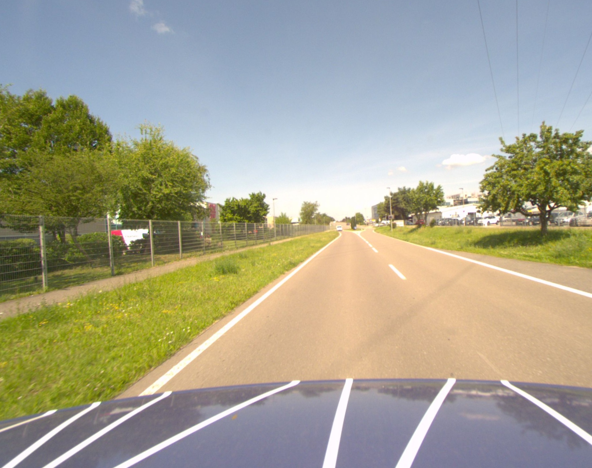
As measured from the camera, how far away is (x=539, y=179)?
11246mm

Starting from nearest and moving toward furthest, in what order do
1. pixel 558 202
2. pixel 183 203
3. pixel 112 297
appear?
1. pixel 112 297
2. pixel 558 202
3. pixel 183 203

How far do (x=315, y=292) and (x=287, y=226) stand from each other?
1365 inches

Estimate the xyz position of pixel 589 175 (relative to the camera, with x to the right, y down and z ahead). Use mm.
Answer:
(12846, -2565, 11124)

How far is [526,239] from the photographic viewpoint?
14376 millimetres

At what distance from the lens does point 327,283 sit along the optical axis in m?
8.71

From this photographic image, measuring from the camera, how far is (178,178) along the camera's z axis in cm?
1903

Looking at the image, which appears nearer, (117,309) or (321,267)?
(117,309)

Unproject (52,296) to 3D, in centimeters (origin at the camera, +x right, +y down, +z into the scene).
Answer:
(-646, 170, 967)

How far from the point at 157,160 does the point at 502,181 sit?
1804cm

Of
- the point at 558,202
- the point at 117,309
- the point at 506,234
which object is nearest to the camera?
the point at 117,309

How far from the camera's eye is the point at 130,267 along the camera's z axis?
15.2 m

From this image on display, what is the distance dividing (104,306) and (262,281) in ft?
11.9

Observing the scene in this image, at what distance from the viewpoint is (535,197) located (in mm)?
13515

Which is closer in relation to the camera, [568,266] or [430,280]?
[430,280]

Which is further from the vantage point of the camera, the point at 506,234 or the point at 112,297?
the point at 506,234

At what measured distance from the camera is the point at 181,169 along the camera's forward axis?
19219 millimetres

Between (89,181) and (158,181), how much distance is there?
18.1ft

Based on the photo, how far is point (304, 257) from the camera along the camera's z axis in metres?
15.5

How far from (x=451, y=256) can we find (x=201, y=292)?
11.1m

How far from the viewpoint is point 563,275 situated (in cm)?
777

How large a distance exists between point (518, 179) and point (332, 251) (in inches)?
436

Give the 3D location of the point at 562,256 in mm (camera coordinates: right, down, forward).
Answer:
(9729, 854, 9499)
